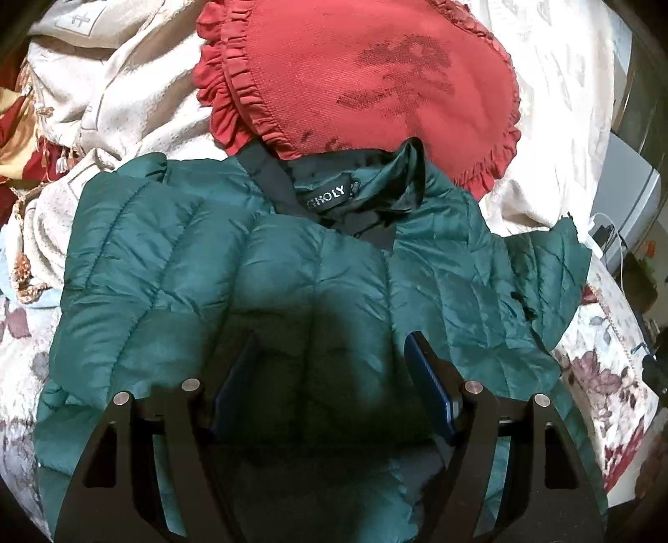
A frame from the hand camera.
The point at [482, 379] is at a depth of 0.143 metres.
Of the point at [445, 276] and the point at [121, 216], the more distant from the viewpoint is the point at [445, 276].
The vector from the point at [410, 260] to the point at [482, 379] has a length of 0.120 metres.
